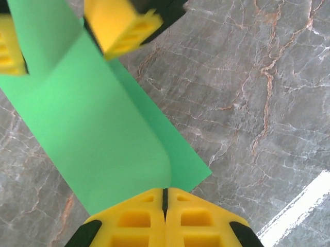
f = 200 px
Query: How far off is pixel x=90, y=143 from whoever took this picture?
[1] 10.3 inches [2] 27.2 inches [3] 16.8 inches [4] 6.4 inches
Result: 4
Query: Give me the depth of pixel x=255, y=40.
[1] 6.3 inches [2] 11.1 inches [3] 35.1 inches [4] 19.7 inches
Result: 1
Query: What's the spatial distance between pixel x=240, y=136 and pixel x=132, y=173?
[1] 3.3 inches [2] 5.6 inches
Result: 1
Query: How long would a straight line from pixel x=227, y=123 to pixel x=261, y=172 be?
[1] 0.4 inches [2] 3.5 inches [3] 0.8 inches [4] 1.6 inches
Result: 4
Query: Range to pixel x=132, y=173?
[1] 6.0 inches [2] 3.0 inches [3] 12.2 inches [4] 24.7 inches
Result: 1
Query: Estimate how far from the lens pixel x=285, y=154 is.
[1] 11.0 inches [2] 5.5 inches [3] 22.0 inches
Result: 2
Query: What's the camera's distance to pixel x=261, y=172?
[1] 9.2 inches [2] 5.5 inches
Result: 2
